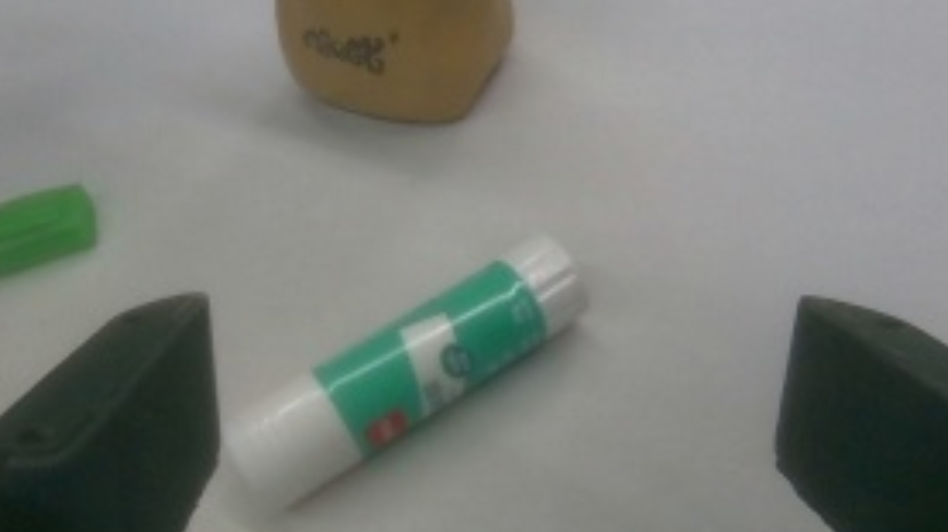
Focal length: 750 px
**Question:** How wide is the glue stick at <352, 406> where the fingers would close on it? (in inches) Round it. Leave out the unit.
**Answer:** 1

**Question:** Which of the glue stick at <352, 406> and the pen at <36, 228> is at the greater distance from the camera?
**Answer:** pen

